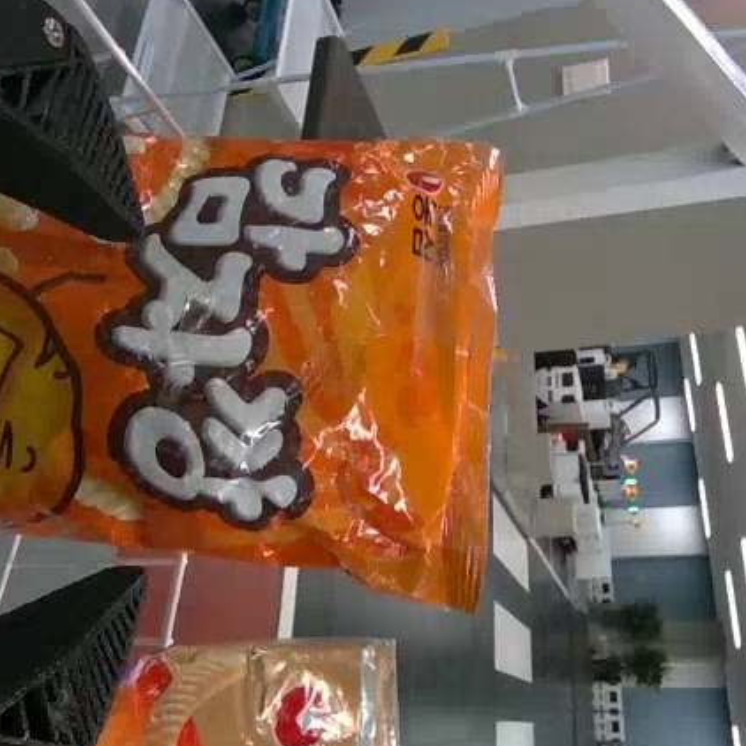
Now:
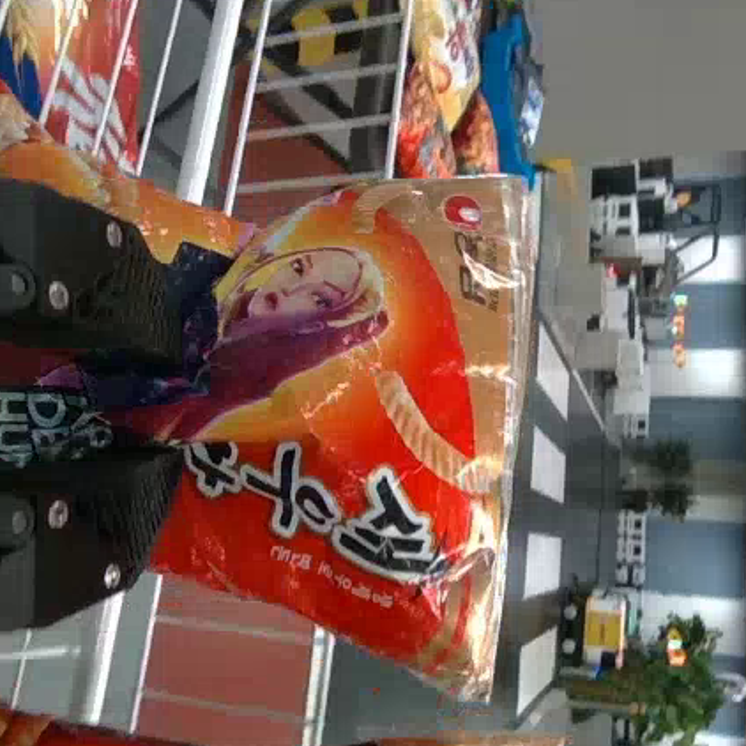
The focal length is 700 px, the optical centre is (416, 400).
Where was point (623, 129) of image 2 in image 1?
[550, 321]
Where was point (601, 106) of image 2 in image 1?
[527, 302]
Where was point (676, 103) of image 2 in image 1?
[596, 297]
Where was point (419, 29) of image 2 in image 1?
hidden
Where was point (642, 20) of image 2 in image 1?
[556, 229]
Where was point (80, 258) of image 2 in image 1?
moved
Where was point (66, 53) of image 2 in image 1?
out of view
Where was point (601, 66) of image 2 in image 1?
[523, 267]
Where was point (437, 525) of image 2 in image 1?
moved
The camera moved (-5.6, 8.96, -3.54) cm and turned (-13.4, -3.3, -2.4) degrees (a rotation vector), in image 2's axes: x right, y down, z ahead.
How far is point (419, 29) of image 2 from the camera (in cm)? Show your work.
In image 1: hidden, so can't triangulate
Depth by eye ≈ 102.0 cm
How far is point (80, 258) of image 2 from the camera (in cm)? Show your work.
In image 1: it moved, so can't triangulate
Depth by eye ≈ 12.7 cm
